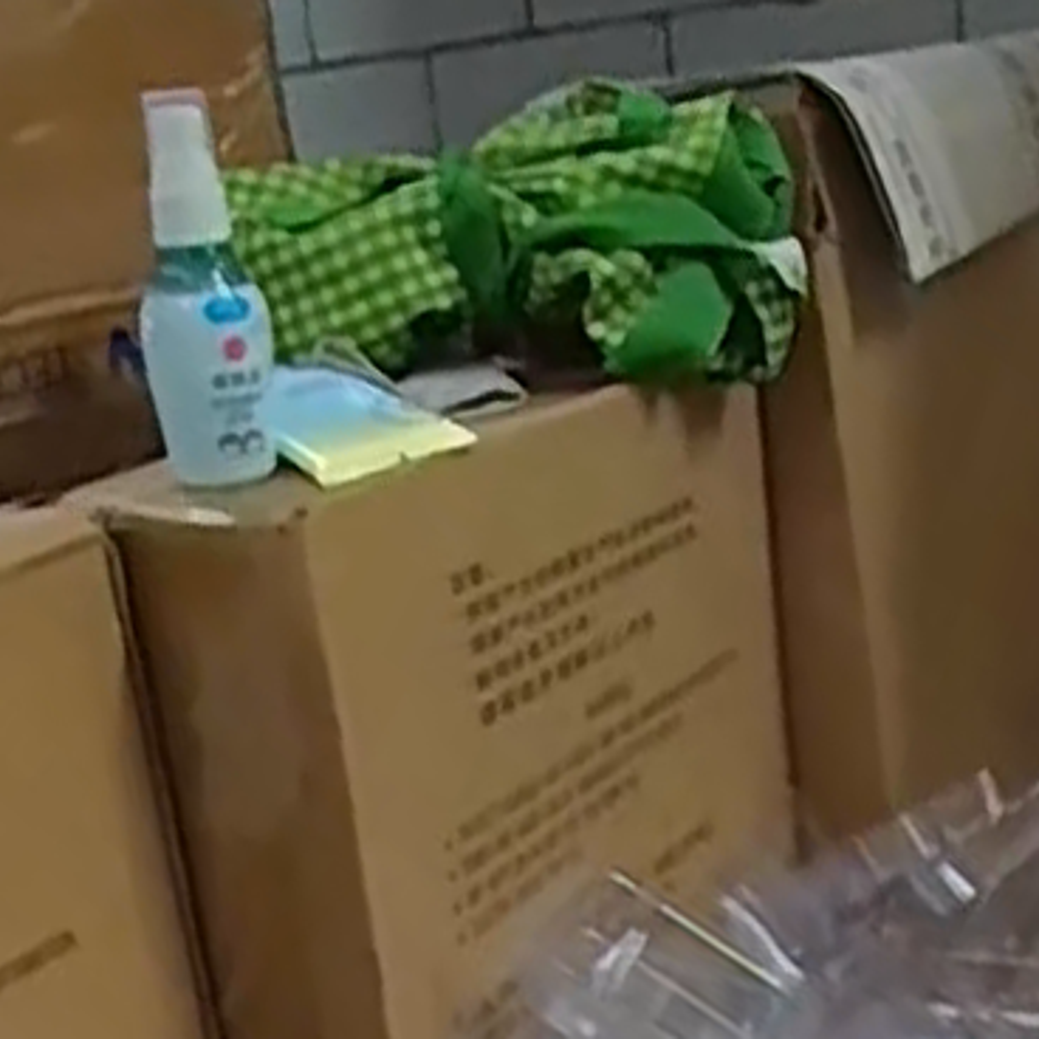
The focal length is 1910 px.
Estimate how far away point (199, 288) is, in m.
0.573
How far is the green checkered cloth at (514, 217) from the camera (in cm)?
72.2
